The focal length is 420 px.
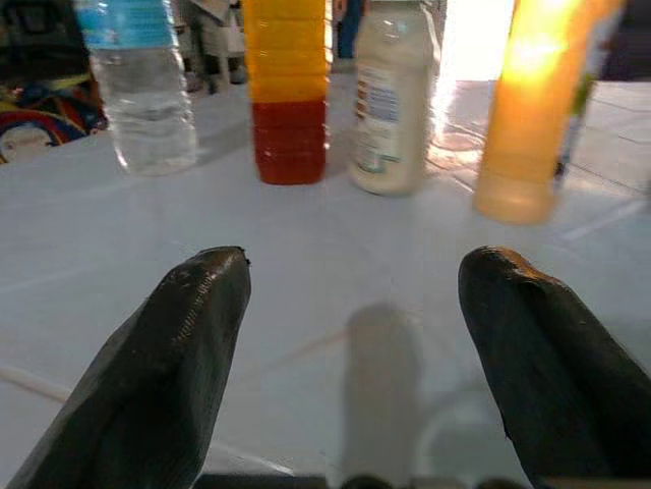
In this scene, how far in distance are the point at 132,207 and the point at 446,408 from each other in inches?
9.62

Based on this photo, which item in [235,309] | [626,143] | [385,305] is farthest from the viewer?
[626,143]

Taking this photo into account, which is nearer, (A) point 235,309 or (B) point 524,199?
(A) point 235,309

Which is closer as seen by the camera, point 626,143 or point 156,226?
point 156,226

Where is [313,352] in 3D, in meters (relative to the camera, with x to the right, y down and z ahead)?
(-0.006, 0.046, 0.173)

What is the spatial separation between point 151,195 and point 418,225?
0.638ft

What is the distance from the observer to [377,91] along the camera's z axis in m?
0.26

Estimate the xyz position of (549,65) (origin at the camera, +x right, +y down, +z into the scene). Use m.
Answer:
(0.119, -0.095, 0.224)

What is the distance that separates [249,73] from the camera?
11.01 inches

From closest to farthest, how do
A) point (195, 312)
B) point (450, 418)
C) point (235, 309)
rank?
1. point (195, 312)
2. point (235, 309)
3. point (450, 418)

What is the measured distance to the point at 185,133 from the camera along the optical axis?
0.34 m

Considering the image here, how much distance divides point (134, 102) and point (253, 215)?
0.432 feet

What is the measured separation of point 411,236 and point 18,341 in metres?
0.20

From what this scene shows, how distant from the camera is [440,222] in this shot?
266 mm

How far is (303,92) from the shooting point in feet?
0.94

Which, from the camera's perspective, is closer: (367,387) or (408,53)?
(367,387)

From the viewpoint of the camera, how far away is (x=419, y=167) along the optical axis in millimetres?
292

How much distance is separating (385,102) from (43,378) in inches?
8.91

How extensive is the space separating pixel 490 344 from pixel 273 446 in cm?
8.7

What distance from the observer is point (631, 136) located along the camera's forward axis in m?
0.41

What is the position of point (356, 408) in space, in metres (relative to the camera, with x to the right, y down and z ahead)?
(0.010, 0.060, 0.151)

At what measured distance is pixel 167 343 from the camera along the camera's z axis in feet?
0.20

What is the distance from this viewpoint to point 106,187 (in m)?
0.32
